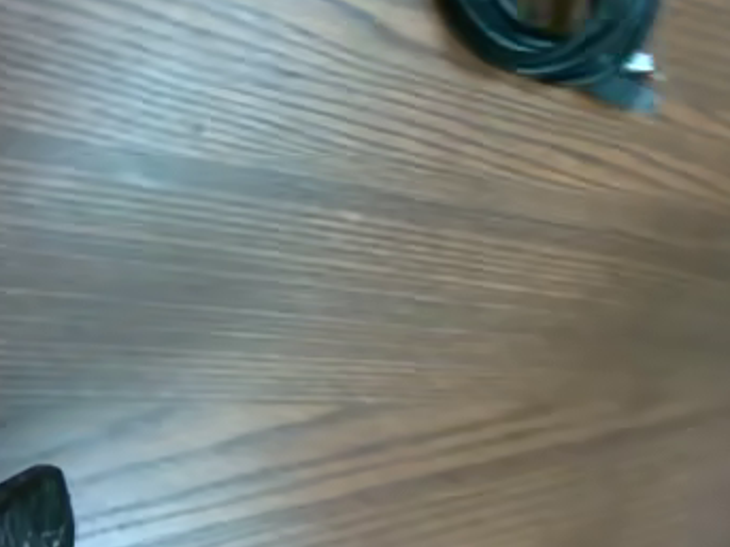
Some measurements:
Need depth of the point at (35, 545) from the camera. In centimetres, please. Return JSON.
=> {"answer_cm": 9.0}
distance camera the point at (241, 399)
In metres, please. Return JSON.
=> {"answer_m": 0.274}
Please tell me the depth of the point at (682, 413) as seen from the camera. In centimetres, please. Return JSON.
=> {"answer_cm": 39.1}
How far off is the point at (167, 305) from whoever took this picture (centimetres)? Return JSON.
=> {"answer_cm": 25.5}
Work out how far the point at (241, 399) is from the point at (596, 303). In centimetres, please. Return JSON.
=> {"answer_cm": 18.3}
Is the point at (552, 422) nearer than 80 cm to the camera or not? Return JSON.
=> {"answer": true}
